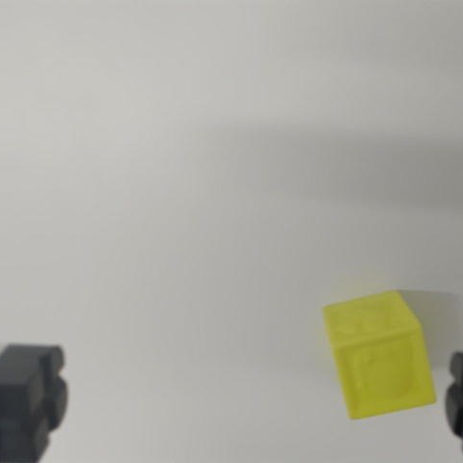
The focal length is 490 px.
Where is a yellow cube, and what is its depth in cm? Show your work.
Location: (374, 332)
Endpoints: (366, 297), (393, 411)
Size in the image = √((393 - 366)² + (411 - 297)²) = 117 px
Real size ≈ 7.3 cm
Depth = focal length × real size / size in the image = 490 × 7.3 / 117 = 30.6 cm
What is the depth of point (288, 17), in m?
0.291
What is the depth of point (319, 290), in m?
0.339
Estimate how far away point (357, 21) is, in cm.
29.2
